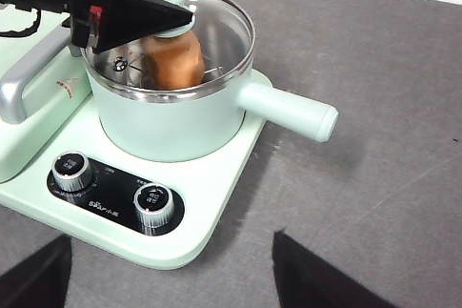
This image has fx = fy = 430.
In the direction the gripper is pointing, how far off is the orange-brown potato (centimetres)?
About 27.8 cm, forward only.
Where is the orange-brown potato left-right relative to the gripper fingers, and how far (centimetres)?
Looks like 0.6 cm right.
